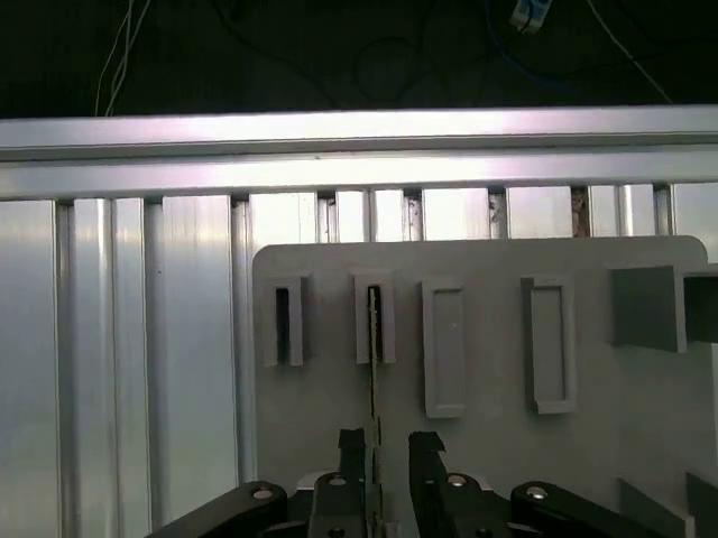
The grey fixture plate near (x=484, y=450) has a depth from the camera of 19.6 cm.
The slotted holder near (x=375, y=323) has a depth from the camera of 17.5 cm.
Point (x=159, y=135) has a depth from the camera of 20.2 cm.
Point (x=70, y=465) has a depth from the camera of 19.8 cm.
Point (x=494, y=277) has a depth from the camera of 19.8 cm.
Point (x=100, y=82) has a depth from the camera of 103.2 cm.
